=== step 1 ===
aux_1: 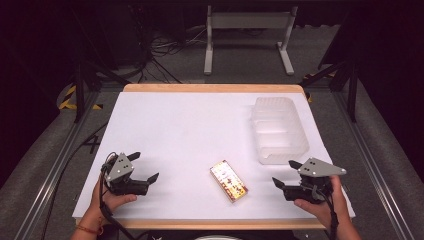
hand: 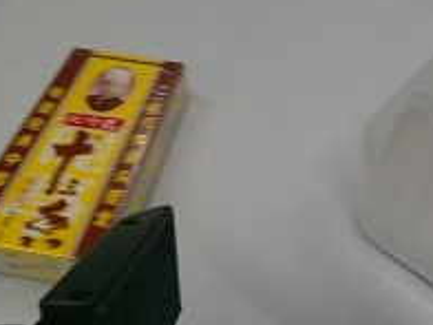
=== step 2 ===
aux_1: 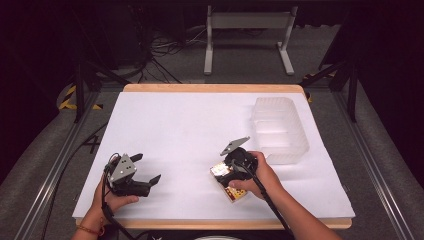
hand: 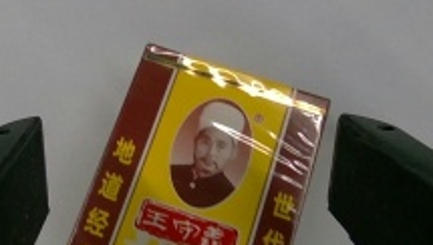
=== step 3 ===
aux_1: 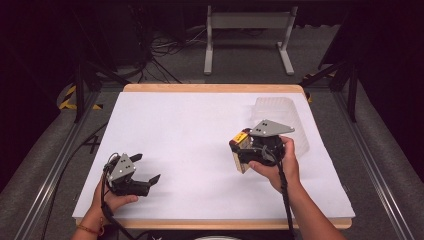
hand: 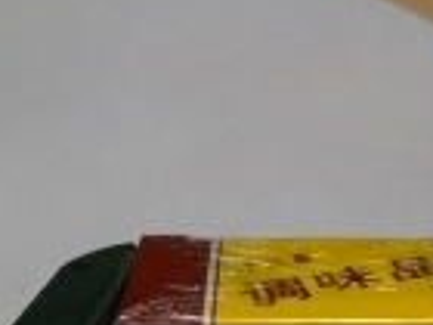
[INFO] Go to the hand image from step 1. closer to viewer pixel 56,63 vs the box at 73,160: the box at 73,160
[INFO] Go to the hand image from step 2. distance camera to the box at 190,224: 0.121 m
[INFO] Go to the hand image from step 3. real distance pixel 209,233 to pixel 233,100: 0.104 m
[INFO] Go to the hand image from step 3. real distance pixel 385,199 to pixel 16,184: 0.187 m
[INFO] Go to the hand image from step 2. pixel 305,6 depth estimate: 0.169 m
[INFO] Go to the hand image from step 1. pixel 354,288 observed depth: 0.196 m
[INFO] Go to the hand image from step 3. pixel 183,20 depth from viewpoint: 0.462 m
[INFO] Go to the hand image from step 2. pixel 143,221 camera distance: 0.120 m
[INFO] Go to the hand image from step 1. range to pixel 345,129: 0.257 m
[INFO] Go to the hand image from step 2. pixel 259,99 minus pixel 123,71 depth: -0.024 m
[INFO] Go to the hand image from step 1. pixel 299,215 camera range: 0.222 m
